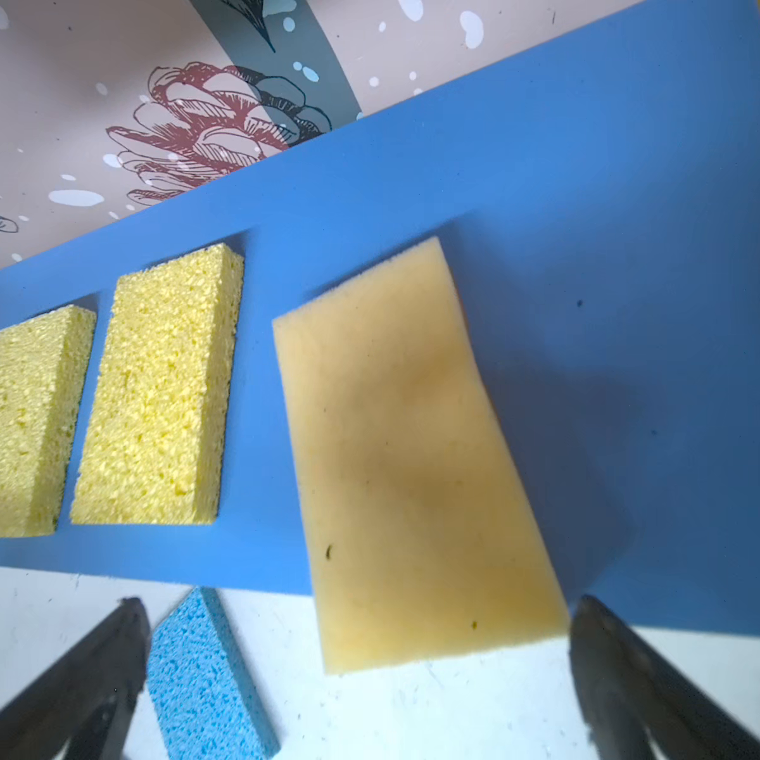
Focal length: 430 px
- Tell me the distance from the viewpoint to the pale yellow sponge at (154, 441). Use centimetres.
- 19 centimetres
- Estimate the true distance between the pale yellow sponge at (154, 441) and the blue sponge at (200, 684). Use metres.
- 0.22 metres
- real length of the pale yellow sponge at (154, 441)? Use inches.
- 5 inches
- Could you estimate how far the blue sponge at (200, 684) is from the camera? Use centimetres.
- 31 centimetres
